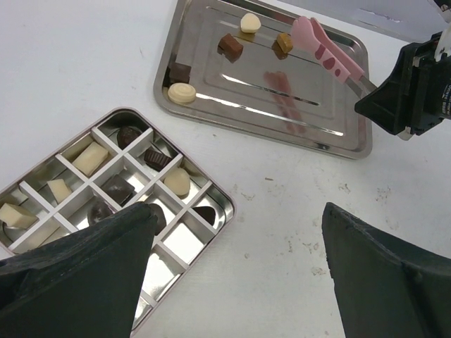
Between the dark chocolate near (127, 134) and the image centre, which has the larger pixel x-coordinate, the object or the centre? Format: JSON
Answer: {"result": "the centre"}
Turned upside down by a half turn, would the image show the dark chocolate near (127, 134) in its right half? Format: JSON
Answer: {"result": "yes"}
